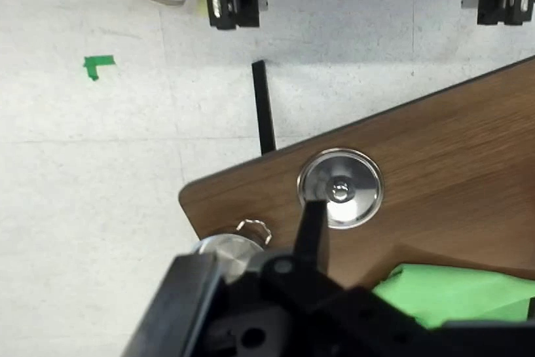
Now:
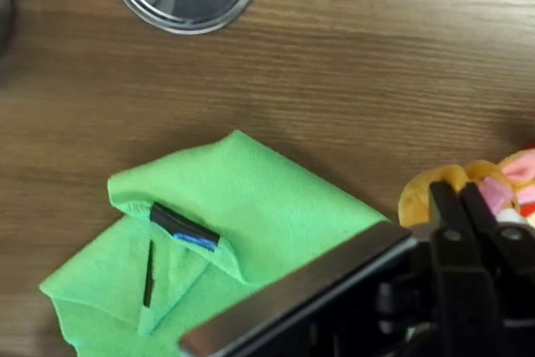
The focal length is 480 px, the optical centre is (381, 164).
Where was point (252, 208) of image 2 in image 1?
[427, 300]
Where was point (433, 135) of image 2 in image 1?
[511, 220]
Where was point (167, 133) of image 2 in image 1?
[364, 275]
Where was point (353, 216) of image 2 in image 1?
[481, 279]
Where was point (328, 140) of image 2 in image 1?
[452, 246]
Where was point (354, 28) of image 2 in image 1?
[444, 185]
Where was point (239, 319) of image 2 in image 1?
on the gripper
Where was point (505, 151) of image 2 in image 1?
out of view
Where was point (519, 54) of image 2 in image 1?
out of view
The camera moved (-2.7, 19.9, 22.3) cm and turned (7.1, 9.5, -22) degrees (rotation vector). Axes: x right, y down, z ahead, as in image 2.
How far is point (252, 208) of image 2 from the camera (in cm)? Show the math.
Match in image 1: (427, 300)
Lens distortion: small
With the camera's turn undone = (427, 300) rotated by (-7.1, -9.5, 22) degrees = (280, 359)
Shift in y = 359 - 208 = 151 px
Pixels from centre = 359 - 164 = 195 px
Depth = (focal length × move down - pixels from centre × move ahead) / shift = (480 × 19.9 - 195 × 22.3) / 151 = (9552 - 4348.5) / 151 = 5203.5 / 151 = 34.5 cm
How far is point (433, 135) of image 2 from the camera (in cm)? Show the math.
Match in image 1: (511, 220)
Lens distortion: small
With the camera's turn undone = (511, 220) rotated by (-7.1, -9.5, 22) degrees = (391, 308)
Shift in y = 308 - 135 = 173 px
Pixels from centre = 308 - 164 = 144 px
Depth = (focal length × move down - pixels from centre × move ahead) / shift = (480 × 19.9 - 144 × 22.3) / 173 = (9552 - 3211.2) / 173 = 6340.8 / 173 = 36.7 cm
